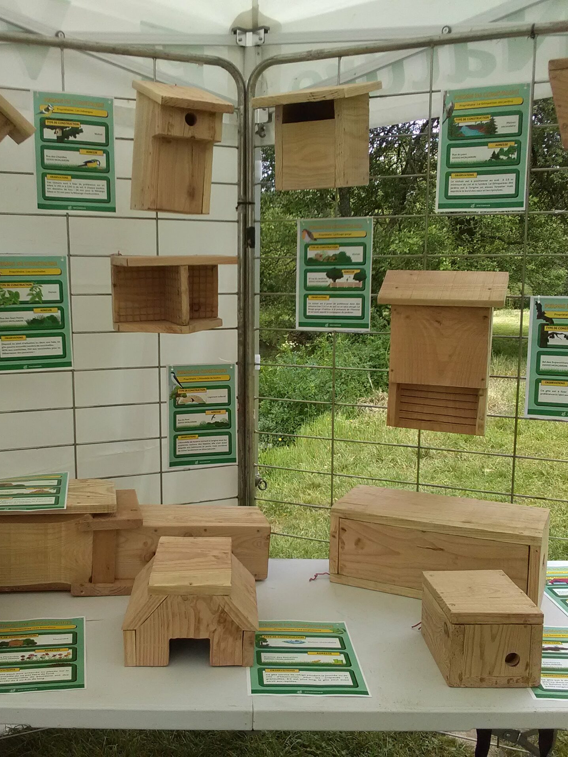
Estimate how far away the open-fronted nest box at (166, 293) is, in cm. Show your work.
Endpoints: (110, 262), (236, 263)
Physical size: about 34.8 cm
Apparent size = sqrt((236 - 110)^2 + (263 - 262)^2) = 126 px
Focal length: about 730 px
Distance from the camera = focal length * physical size / apparent size = 730 * 34.8 / 126 = 201.6 cm
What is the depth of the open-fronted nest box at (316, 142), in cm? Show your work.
Endpoints: (251, 104), (369, 104)
Physical size: about 30.3 cm
Apparent size = 369 - 251 = 118 px
Distance from the camera = focal length * physical size / apparent size = 730 * 30.3 / 118 = 187.4 cm
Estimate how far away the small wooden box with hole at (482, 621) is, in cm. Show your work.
Endpoints: (421, 629), (542, 629)
Physical size: about 22.1 cm
Apparent size = 542 - 421 = 121 px
Distance from the camera = focal length * physical size / apparent size = 730 * 22.1 / 121 = 133.3 cm
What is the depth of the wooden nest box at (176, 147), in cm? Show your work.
Endpoints: (181, 86), (181, 213)
Physical size: about 32.7 cm
Apparent size = 213 - 86 = 127 px
Distance from the camera = focal length * physical size / apparent size = 730 * 32.7 / 127 = 188.0 cm
